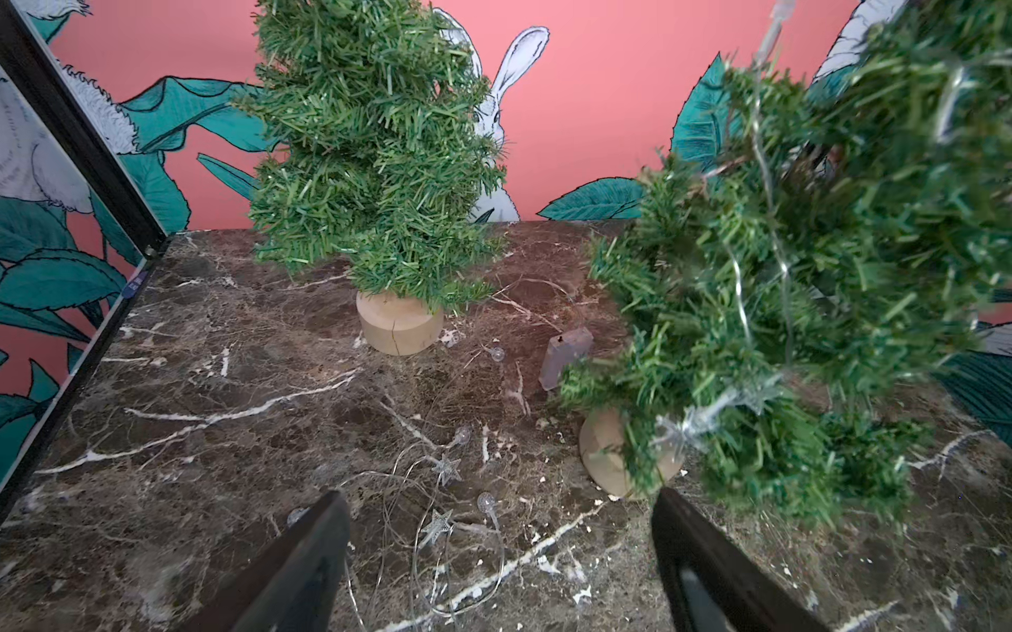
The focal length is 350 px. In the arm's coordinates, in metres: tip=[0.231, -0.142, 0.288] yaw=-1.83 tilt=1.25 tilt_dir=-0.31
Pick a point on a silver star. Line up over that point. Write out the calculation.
Silver star: at (437, 527)
Going straight down, the gripper lands at: (451, 622)
Gap right in the picture ≈ -0.019 m
Gap up in the picture ≈ 0.064 m
Picture right, in the arm's axes = (cos(yaw), sin(yaw)) = (cos(-1.83), sin(-1.83)) = (-0.256, -0.967)
Picture up, in the arm's axes = (-sin(yaw), cos(yaw)) = (0.967, -0.256)
Move = gap right · picture right + gap up · picture up = -0.019 · (-0.256, -0.967) + 0.064 · (0.967, -0.256) = (0.067, 0.002) m
Target = tip + move = (0.231, -0.142) + (0.067, 0.002) = (0.298, -0.140) m
Length of the move = √(0.067² + 0.002²) = 0.067 m
Lined up before moving (within 0.02 m)? 0.067 ≥ 0.02, so no
